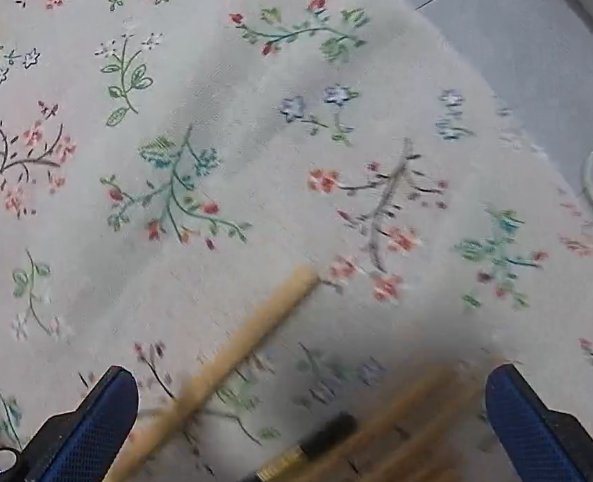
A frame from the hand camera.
1. What is the Euclidean distance between the spot at pixel 260,51 and the spot at pixel 403,350? Measure in inches.
5.0
2. What is the Euclidean distance between the spot at pixel 529,245 and the spot at pixel 295,30? Measure in inches.
5.1
3. What is the Euclidean distance between the spot at pixel 260,289 and the spot at pixel 290,458? Measure in inches.
2.6
4. From this vantage point, how far off is the spot at pixel 244,385? Measure in inches.
5.9
5. How far is the spot at pixel 529,245 from where the picture was taken? Measure in inches.
6.2
6. The spot at pixel 290,458 is how far from the camera? Measure in inches.
5.8
7. What's the depth to the spot at pixel 260,51? Measure in inches.
6.1
